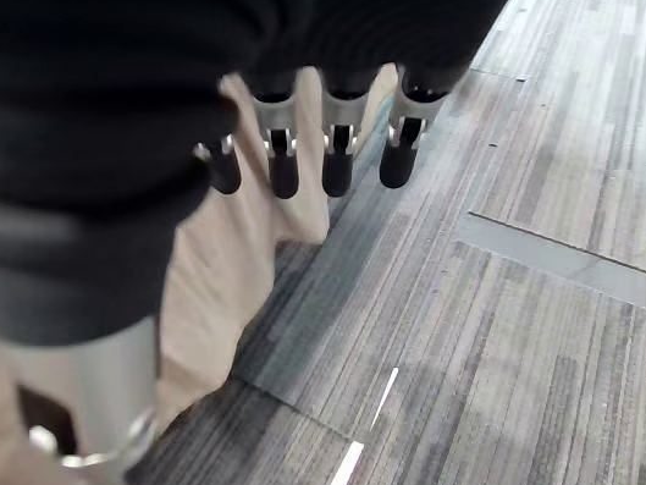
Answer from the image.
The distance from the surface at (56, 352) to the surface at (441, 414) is 56.8 centimeters.
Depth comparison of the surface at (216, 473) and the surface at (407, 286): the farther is the surface at (407, 286).
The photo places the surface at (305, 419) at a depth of 54.5 centimeters.
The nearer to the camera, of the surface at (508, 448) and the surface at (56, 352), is the surface at (56, 352).
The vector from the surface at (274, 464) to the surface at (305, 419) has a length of 7.2 centimeters.
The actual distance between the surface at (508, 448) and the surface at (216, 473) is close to 40.5 centimeters.
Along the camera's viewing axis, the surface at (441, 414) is 53.4 centimeters out.
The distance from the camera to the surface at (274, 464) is 51.5 centimeters.
